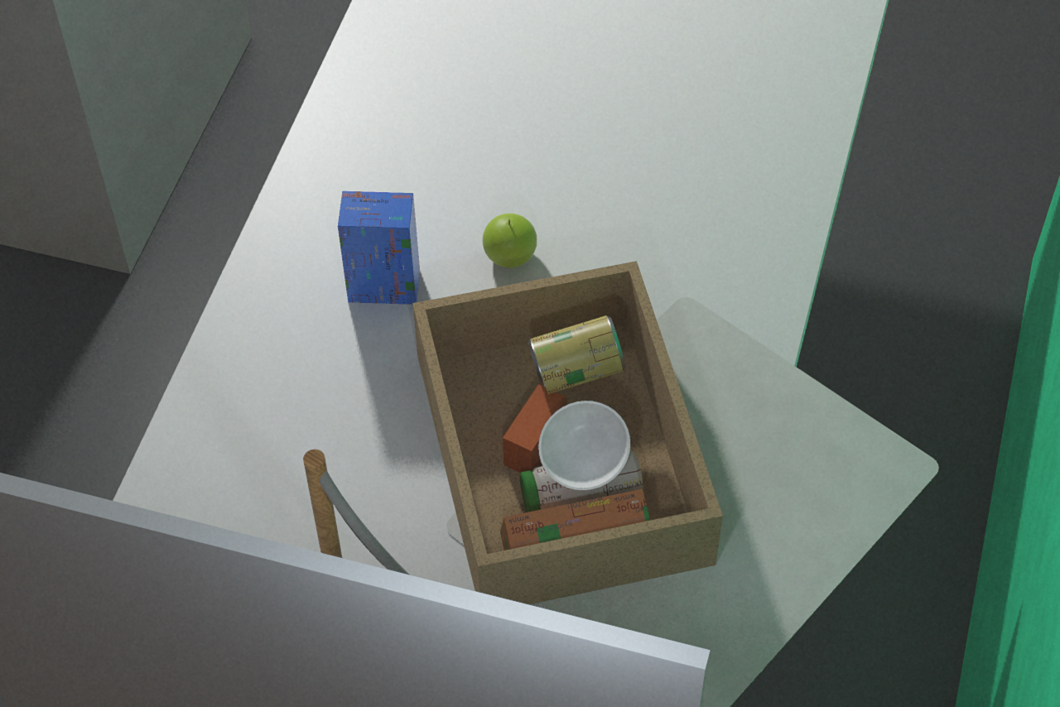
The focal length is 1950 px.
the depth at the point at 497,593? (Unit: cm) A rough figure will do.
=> 236 centimetres
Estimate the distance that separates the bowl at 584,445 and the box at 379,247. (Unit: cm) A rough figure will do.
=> 39 centimetres
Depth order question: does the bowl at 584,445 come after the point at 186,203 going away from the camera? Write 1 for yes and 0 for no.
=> 0
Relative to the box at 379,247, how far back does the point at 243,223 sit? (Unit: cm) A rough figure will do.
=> 117 centimetres
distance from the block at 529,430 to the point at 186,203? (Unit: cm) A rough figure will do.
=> 152 centimetres
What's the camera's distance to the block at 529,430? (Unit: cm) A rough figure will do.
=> 247 centimetres
